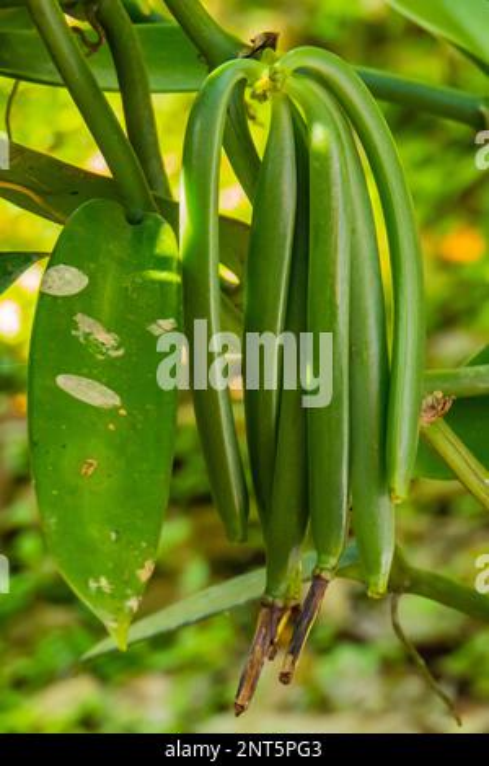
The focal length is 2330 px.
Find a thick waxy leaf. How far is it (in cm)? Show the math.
Position in the image: (105, 403)
Endpoints: (108, 201), (114, 638)
Size in the image = √((114 − 108)² + (638 − 201)²) = 437 px
Physical size ≈ 13.4 cm
Distance from the camera = focal length × physical size ÷ size in the image = 2330 × 13.4 ÷ 437 = 71.4 cm
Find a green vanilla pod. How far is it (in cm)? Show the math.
Position in the image: (211, 284)
Endpoints: (207, 79), (230, 538)
Size in the image = √((230 − 207)² + (538 − 79)²) = 460 px
Physical size ≈ 14.1 cm
Distance from the camera = focal length × physical size ÷ size in the image = 2330 × 14.1 ÷ 460 = 71.4 cm
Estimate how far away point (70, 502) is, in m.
0.697
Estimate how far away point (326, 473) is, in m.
0.706
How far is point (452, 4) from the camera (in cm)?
78.5
